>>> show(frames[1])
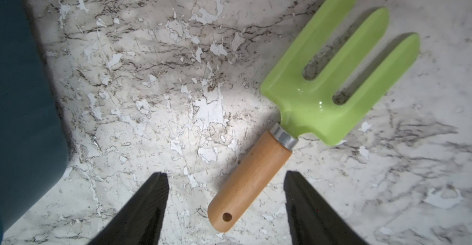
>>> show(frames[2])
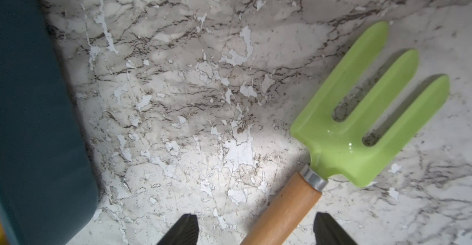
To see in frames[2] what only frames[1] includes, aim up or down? Down.
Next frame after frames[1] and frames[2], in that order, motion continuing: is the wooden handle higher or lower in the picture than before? Lower.
